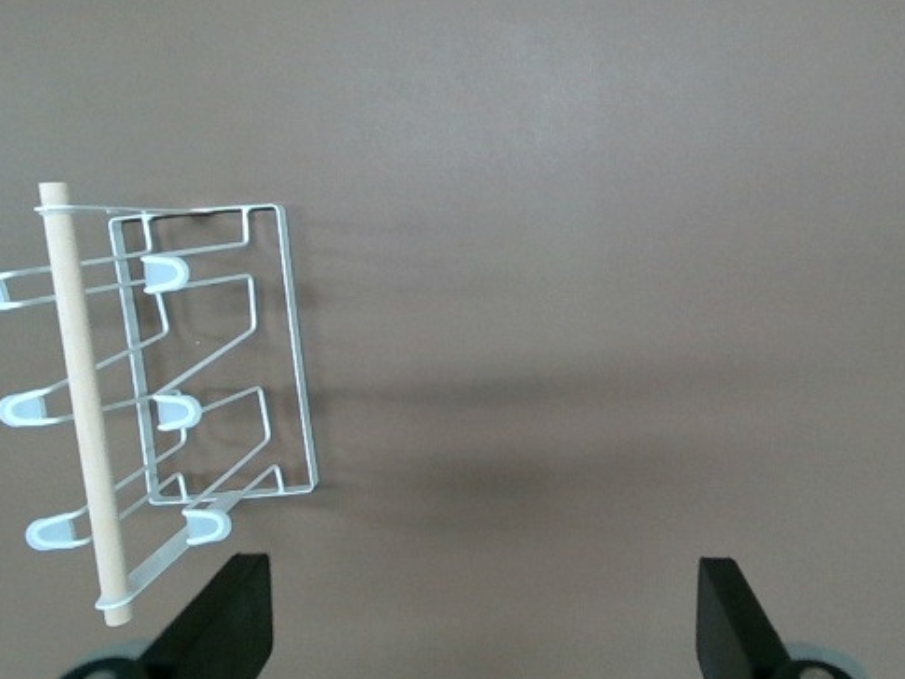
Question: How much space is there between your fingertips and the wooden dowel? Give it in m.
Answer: ~0.345 metres.

